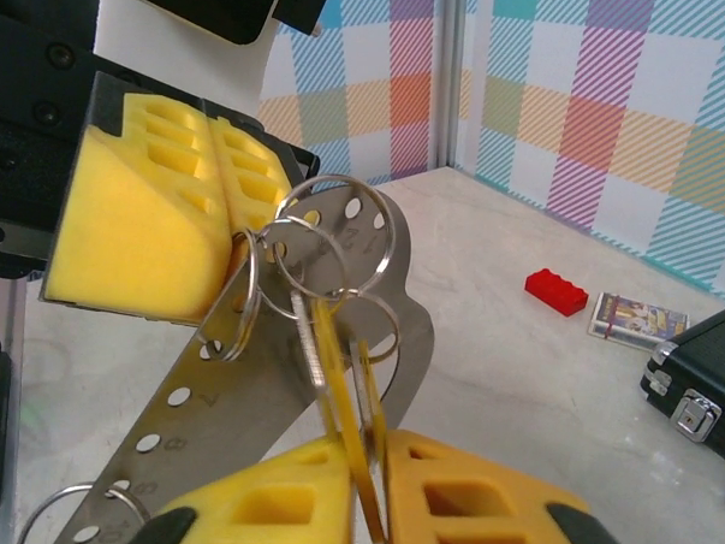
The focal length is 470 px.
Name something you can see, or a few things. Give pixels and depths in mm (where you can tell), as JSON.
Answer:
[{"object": "keys", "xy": [360, 453], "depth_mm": 75}, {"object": "flat steel plate", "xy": [218, 404]}]

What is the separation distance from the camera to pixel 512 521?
5.9 cm

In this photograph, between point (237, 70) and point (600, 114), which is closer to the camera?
point (237, 70)

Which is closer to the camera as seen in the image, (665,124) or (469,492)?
(469,492)

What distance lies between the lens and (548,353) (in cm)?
47.8

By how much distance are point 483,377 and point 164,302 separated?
415 millimetres

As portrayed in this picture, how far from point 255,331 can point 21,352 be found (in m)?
0.56

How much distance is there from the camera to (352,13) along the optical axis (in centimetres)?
73.8

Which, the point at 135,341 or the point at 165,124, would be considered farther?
the point at 135,341

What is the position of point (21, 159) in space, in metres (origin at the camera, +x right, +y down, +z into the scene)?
(-0.091, -0.030, 0.125)

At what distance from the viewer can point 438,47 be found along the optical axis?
0.84 meters

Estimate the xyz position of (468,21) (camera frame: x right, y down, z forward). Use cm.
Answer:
(17.9, -42.5, 80.2)

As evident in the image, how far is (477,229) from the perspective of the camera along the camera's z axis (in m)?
0.69

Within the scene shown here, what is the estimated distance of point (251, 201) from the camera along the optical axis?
0.317 feet

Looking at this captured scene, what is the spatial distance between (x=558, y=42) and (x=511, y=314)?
41.0 cm

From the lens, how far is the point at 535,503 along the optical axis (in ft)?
0.20

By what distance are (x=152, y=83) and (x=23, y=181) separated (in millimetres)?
44

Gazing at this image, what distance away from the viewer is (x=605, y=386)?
1.438 ft
